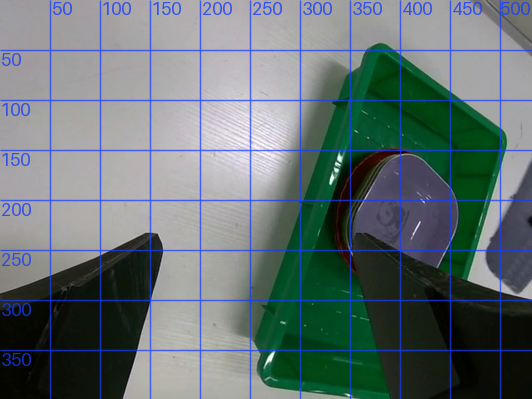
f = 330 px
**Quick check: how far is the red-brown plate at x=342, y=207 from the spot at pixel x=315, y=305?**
0.124 metres

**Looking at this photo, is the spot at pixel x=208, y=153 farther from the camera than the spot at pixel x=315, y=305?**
no

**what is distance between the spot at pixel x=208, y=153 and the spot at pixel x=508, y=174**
0.493 metres

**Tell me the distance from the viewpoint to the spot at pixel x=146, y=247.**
0.133 metres

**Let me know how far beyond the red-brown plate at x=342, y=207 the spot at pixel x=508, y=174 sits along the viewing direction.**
0.156 metres

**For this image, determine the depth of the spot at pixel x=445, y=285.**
0.085 metres

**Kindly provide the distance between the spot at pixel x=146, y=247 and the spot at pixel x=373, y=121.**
0.355 metres

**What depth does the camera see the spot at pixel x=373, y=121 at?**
0.412 metres

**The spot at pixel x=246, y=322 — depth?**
0.365 metres

